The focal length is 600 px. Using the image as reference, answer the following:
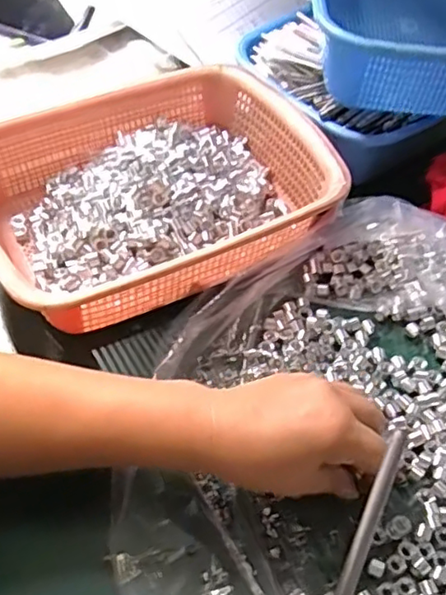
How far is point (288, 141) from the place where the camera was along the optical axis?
22.30 inches

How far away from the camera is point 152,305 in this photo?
47.7 centimetres

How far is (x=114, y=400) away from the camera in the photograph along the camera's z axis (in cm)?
34.6

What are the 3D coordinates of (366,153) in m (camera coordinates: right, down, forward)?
(0.130, -0.129, 0.556)

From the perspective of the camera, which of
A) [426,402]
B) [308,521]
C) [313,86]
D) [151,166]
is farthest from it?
[313,86]

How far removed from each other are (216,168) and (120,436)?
0.299 metres

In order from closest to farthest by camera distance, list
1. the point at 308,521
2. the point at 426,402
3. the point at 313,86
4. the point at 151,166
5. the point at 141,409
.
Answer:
1. the point at 141,409
2. the point at 308,521
3. the point at 426,402
4. the point at 151,166
5. the point at 313,86

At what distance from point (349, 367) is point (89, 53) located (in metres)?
0.428

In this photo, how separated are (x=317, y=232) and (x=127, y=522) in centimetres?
27.2

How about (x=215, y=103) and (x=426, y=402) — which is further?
(x=215, y=103)

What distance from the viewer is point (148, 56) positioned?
0.653 metres

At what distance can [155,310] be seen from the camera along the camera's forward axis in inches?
19.25

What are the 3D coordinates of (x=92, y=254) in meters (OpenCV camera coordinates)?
(-0.107, -0.035, 0.502)

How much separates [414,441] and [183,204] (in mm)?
262

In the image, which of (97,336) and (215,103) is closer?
(97,336)

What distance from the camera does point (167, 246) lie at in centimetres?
49.2

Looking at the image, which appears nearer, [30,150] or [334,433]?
[334,433]

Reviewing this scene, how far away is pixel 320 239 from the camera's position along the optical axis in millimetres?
503

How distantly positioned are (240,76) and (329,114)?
0.322 feet

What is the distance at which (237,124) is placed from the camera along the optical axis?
604 millimetres

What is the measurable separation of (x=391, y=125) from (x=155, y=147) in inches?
8.37

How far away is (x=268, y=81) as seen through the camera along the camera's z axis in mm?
589

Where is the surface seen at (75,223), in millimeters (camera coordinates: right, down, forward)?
(-124, -61, 514)
